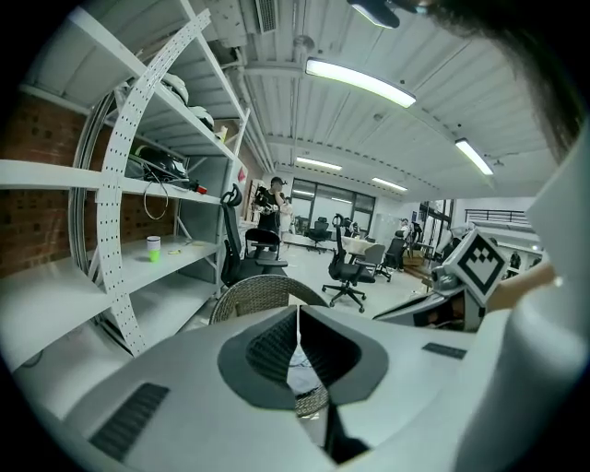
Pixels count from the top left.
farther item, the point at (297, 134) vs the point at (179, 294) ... the point at (297, 134)
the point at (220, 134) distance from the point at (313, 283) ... 7 ft
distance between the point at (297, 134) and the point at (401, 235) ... 11 ft
